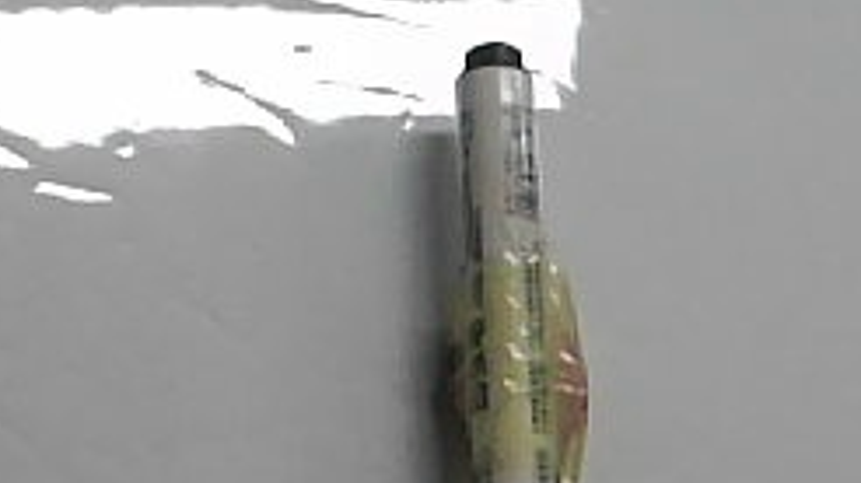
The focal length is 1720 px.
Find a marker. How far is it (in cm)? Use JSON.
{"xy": [519, 369], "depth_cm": 32.2}
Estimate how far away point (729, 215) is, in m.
0.391
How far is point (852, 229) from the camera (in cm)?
40.1
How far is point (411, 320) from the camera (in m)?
0.347
